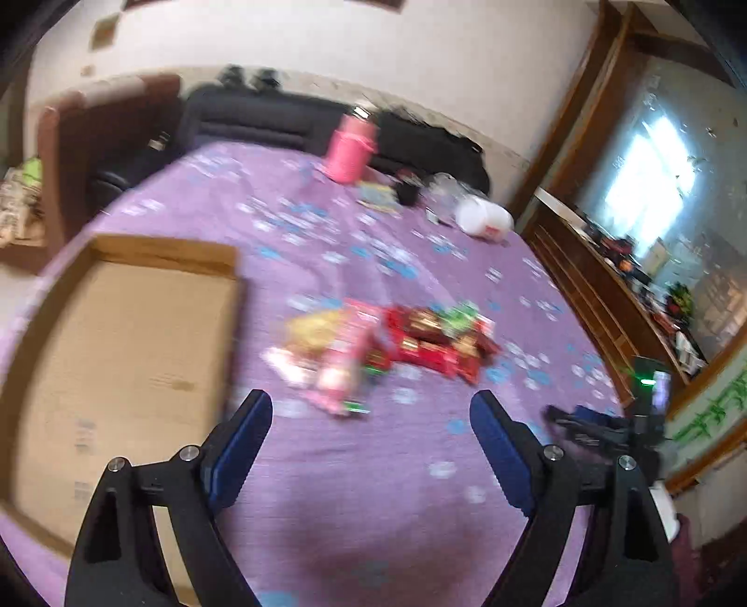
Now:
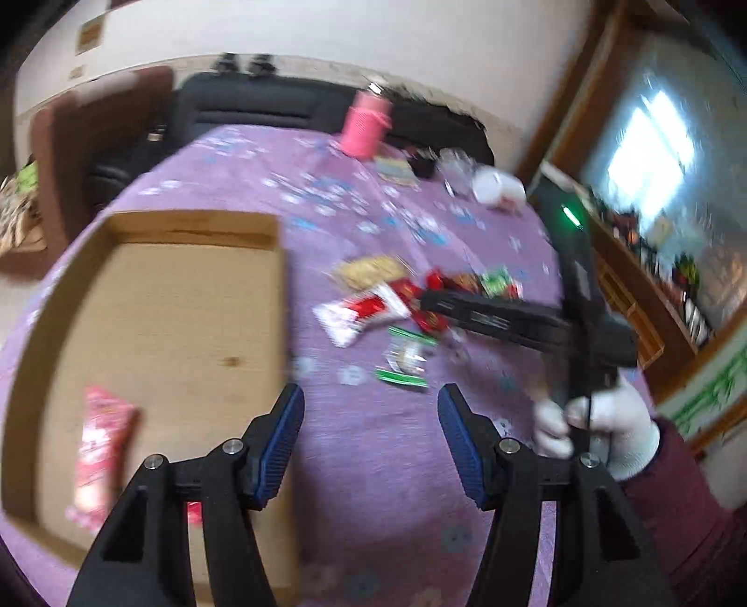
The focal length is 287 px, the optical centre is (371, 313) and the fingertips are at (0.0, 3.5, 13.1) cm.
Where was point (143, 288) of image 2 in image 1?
[114, 308]
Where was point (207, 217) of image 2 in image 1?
[175, 245]
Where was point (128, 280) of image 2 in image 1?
[102, 299]
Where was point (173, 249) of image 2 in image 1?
[144, 272]
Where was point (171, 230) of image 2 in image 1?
[144, 254]
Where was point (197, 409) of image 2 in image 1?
[149, 426]
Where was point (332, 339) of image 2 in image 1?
[275, 371]
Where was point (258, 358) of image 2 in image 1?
[205, 384]
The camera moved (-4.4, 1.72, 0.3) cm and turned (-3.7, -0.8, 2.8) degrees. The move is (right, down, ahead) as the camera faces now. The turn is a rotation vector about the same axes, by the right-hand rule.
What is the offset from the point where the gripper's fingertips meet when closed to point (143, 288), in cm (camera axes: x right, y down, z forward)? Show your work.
Same point in image 1: (114, 308)
Lens distortion: too large to triangulate
Estimated depth: about 19.7 cm
Right of the camera: about -20.5 cm
Down from the camera: about -2.2 cm
Offset = (right, down, depth) - fingertips = (-20.5, -2.2, 19.7) - (0.0, 3.5, 13.1) = (-20.5, -5.7, 6.6) cm
If I closed now, would that point be between the fingertips? no
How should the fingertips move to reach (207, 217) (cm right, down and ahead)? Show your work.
Same point in image 1: (175, 245)
Lens distortion: too large to triangulate
Estimated depth: about 23.7 cm
Right of the camera: about -16.1 cm
Down from the camera: about -9.5 cm
Offset = (right, down, depth) - fingertips = (-16.1, -9.5, 23.7) - (0.0, 3.5, 13.1) = (-16.1, -13.0, 10.6) cm
If I closed now, would that point be between the fingertips? no
